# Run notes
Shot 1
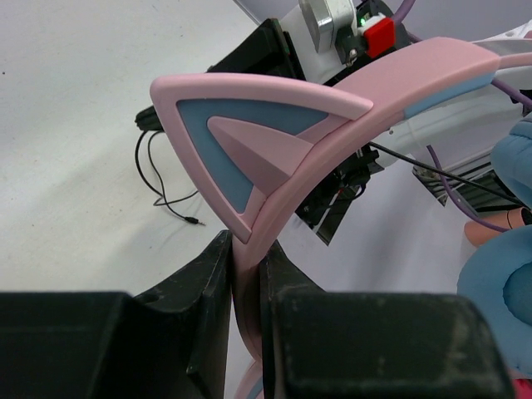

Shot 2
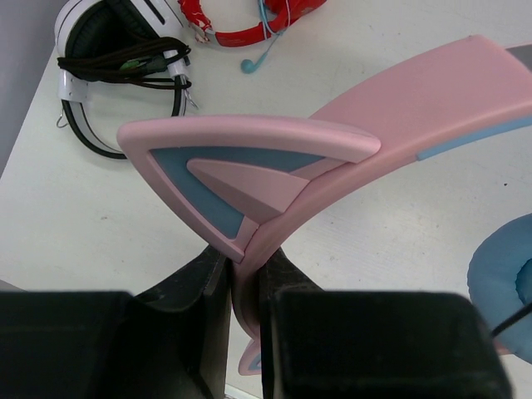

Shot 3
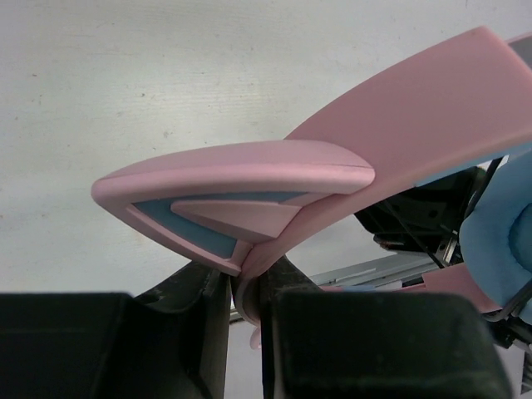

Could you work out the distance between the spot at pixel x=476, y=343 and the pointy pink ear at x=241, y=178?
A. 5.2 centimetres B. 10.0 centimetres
A. 5.2 centimetres
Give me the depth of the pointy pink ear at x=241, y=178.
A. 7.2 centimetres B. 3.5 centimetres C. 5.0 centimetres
A. 7.2 centimetres
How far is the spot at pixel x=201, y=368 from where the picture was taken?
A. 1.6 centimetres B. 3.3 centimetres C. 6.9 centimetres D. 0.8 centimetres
C. 6.9 centimetres
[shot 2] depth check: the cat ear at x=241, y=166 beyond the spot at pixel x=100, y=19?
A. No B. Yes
A. No
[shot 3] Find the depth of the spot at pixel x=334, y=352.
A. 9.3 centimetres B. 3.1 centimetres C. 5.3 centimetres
B. 3.1 centimetres
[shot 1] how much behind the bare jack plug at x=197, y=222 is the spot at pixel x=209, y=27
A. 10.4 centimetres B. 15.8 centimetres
B. 15.8 centimetres
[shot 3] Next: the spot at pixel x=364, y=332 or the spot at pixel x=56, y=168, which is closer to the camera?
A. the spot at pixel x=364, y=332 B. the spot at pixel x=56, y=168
A. the spot at pixel x=364, y=332
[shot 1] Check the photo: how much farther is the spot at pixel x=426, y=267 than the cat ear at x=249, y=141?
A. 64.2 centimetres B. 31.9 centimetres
A. 64.2 centimetres
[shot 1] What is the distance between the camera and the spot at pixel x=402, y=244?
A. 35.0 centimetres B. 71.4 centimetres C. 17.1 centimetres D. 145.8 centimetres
B. 71.4 centimetres
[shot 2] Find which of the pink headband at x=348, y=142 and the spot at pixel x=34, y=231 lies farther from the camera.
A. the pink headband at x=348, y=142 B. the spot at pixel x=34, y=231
B. the spot at pixel x=34, y=231
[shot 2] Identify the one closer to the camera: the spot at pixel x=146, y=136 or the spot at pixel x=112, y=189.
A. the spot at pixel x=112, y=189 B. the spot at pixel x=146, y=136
B. the spot at pixel x=146, y=136
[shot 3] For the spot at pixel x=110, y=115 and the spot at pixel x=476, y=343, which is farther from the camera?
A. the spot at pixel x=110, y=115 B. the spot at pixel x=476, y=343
A. the spot at pixel x=110, y=115
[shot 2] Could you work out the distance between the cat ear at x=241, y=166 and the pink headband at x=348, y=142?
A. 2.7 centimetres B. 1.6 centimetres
A. 2.7 centimetres
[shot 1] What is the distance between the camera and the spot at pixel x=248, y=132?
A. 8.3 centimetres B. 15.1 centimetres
A. 8.3 centimetres
